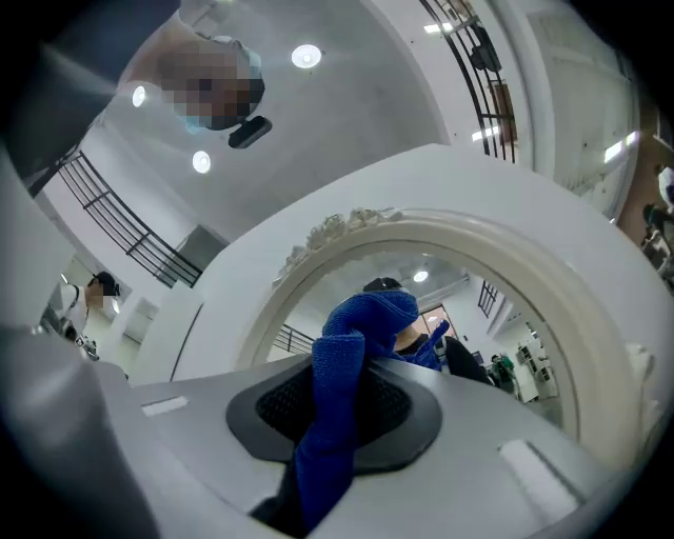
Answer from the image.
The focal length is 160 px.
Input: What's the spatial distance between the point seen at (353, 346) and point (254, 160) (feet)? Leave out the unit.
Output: 14.1
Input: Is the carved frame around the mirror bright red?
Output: No, it's off-white.
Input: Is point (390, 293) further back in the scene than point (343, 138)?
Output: Nope.
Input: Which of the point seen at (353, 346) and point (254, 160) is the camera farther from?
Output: point (254, 160)
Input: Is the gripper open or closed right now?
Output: It looks closed on the blue cloth.
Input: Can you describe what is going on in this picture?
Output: A fisheye camera looks at a white framed mirror with carved decoration, with a bunched blue cloth in front of it. A person leans in from the upper left, and other people are visible in the bright room. There are round ceiling lights and dark railings in the background.
